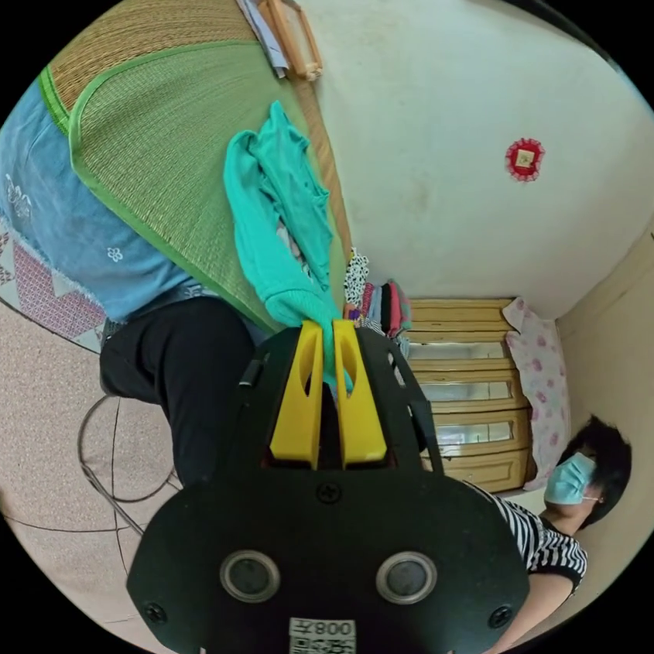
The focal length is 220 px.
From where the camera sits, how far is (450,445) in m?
1.485

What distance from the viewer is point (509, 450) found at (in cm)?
127.8

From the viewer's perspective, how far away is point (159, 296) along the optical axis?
28.6 centimetres

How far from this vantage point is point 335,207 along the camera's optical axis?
105.8 cm

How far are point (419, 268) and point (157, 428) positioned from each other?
6.691 feet

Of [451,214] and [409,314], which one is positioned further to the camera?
[409,314]

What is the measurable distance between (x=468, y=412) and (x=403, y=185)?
1798mm

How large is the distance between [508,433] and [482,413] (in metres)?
0.331

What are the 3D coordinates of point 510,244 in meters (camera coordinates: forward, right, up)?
(1.226, 1.390, 0.633)

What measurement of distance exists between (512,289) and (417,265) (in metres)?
1.084

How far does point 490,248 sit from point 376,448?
1878 millimetres

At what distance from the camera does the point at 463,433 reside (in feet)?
4.877

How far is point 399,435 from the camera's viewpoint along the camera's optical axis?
0.213 feet

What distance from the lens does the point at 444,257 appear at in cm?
153.7

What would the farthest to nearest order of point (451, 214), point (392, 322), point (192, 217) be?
point (392, 322) → point (451, 214) → point (192, 217)

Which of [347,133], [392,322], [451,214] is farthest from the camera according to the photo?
[392,322]

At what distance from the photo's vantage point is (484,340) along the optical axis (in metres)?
1.715

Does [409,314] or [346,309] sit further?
[409,314]

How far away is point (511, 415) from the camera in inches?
55.38

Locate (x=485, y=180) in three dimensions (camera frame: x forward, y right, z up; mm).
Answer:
(883, 915, 851)

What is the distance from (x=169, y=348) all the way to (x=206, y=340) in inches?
2.37

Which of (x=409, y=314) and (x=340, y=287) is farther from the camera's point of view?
(x=409, y=314)

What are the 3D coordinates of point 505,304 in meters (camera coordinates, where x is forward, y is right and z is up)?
(1.769, 1.812, 0.233)
